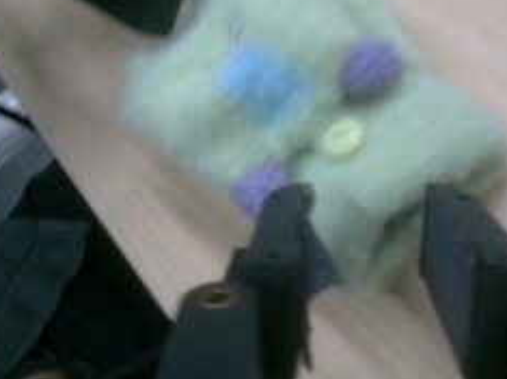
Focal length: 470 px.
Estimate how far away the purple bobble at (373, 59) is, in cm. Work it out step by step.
True size ≈ 1.5 cm
Endpoints: (373, 39), (373, 95)
Size in the image = 95 - 39 = 56 px
Distance from the camera = focal length · true size / size in the image = 470 · 1.5 / 56 = 12.6 cm
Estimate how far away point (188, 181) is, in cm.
17.9
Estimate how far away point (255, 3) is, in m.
0.132
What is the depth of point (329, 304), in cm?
14.1
